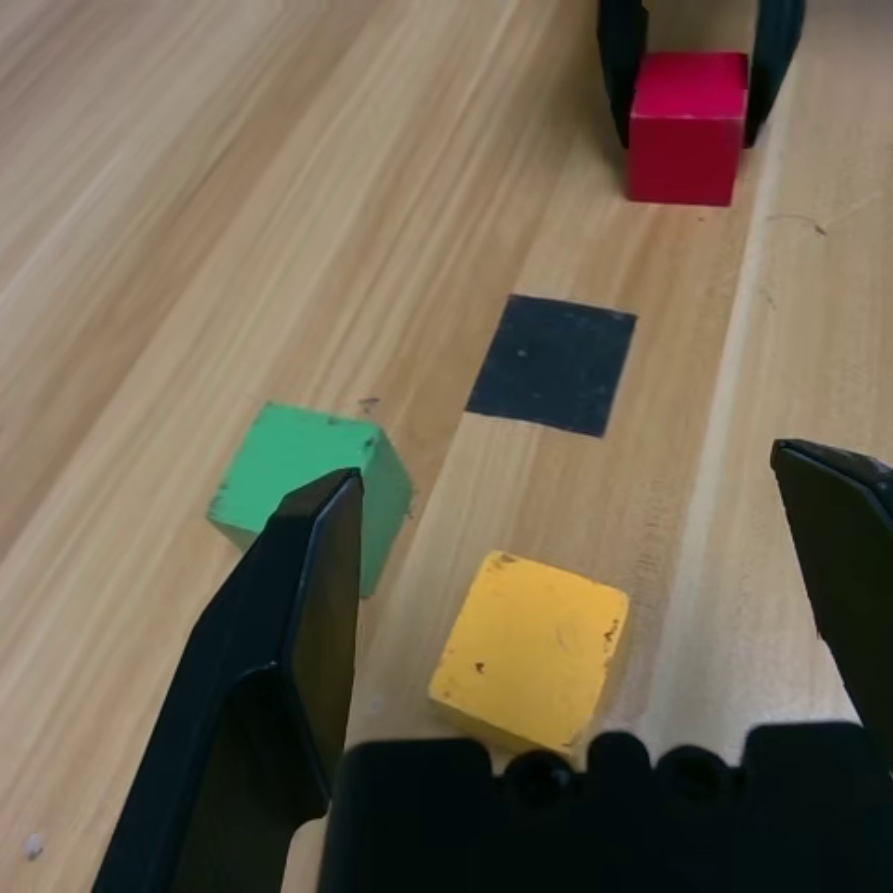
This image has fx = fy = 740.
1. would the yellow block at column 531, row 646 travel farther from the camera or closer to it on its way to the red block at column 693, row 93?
Farther.
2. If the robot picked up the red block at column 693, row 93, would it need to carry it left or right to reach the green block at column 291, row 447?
Left.
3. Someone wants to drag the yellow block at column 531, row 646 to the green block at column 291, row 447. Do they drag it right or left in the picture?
Left.
